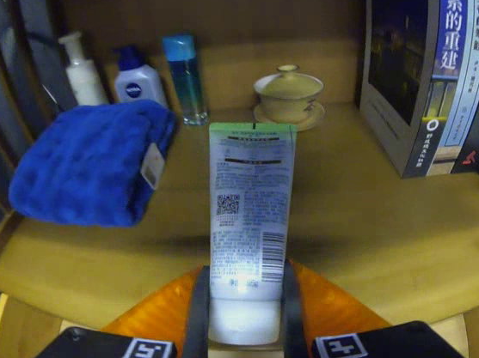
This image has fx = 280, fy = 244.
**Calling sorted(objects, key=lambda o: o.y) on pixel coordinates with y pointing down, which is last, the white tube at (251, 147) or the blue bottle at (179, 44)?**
the white tube

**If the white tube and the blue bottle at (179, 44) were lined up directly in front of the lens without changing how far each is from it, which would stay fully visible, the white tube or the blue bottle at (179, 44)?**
the white tube

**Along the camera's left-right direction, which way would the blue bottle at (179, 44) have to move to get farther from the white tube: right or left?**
left

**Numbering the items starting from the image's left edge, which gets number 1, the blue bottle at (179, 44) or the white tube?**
the blue bottle

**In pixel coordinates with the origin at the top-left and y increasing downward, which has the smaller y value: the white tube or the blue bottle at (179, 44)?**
the blue bottle

